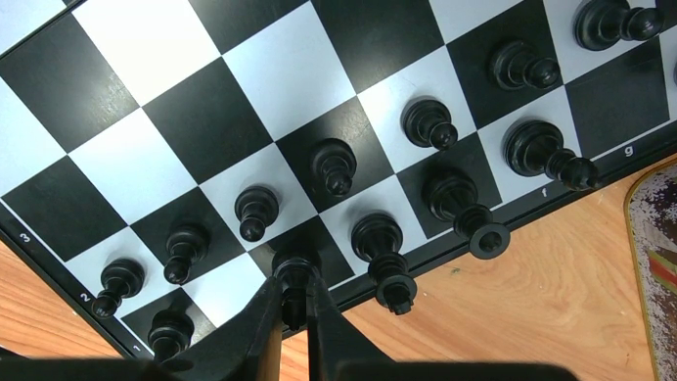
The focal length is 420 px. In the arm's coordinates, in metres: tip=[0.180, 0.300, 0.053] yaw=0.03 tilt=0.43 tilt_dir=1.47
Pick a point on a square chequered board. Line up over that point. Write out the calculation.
Square chequered board: pixel (134, 107)
Spot straight below the gripper: (296, 278)
Gap right in the image ≈ -0.050 m
Gap up in the image ≈ 0.061 m
Image right, in the arm's axes = (cos(yaw), sin(yaw)) = (cos(0.03), sin(0.03)) = (1.000, 0.030)
Image up, in the arm's axes = (-sin(yaw), cos(yaw)) = (-0.030, 1.000)
Move = gap right × image right + gap up × image up = -0.050 × (1.000, 0.030) + 0.061 × (-0.030, 1.000) = (-0.052, 0.059) m
New position = tip + move = (0.180, 0.300) + (-0.052, 0.059) = (0.128, 0.359) m
Distance to move = √((-0.052)² + 0.059²) = 0.079 m
Lined up already (within 0.02 m)? 0.079 ≥ 0.02, so no
